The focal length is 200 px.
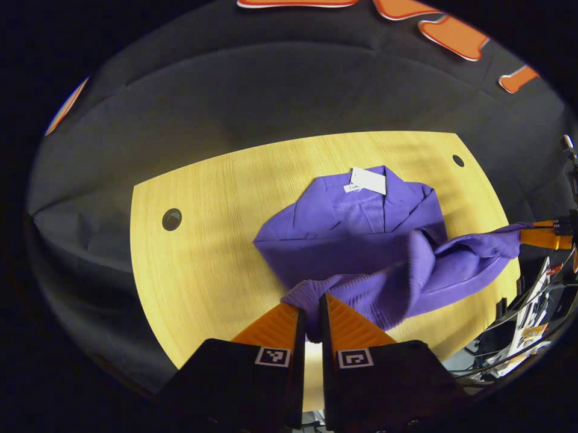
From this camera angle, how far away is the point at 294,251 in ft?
1.182

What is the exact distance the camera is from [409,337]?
281 mm

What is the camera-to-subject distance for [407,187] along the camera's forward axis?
40.1 centimetres

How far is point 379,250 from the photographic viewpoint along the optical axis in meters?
0.354

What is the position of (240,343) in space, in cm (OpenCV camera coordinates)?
(-2.6, 6.9, 7.3)

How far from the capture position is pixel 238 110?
275 mm

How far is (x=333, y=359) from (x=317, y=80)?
36.1 centimetres

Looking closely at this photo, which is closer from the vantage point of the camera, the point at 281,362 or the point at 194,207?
the point at 281,362

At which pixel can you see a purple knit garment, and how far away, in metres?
[350, 234], 0.369 metres

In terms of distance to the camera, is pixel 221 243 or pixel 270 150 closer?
pixel 221 243

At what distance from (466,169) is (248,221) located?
73.5 cm

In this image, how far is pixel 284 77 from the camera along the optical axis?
0.216m

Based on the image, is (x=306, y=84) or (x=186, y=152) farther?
(x=186, y=152)

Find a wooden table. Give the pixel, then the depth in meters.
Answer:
[200, 252], 0.369 meters

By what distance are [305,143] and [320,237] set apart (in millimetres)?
271

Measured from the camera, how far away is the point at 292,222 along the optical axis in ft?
1.261

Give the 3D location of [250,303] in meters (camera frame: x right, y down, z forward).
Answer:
(-0.078, 0.187, 0.330)

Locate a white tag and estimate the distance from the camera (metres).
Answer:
(369, 180), 0.407 metres

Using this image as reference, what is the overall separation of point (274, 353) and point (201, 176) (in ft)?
1.488

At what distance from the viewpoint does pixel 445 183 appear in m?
0.423
